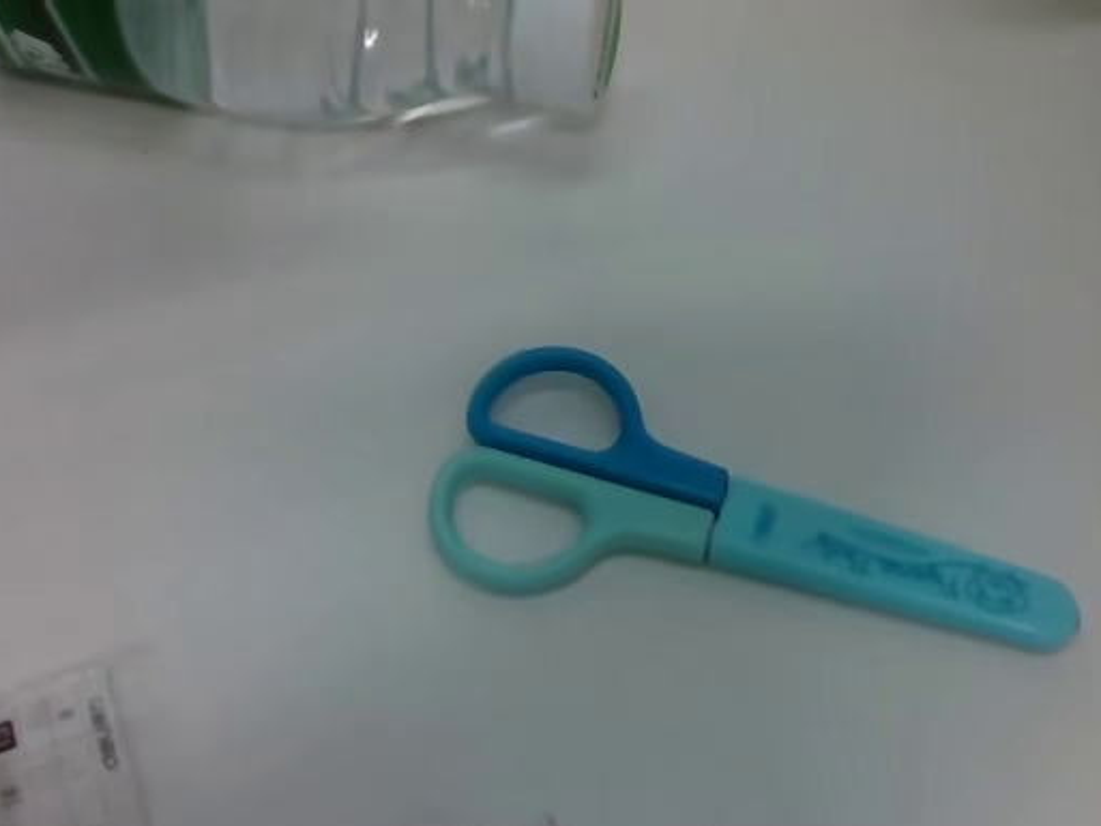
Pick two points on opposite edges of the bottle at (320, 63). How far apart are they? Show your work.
Actual size ≈ 13.8 cm
Endpoints: (3, 63), (612, 63)
Size in the image = 612 - 3 = 609 px
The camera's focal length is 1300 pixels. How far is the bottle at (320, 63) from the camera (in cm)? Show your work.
Distance = focal length × actual size / size in the image = 1300 × 13.8 / 609 = 29.5 cm
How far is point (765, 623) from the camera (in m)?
0.242
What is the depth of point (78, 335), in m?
0.271
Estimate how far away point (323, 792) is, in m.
0.222
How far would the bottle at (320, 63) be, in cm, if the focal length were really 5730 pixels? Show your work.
Distance = focal length × actual size / size in the image = 5730 × 13.8 / 609 = 129.8 cm
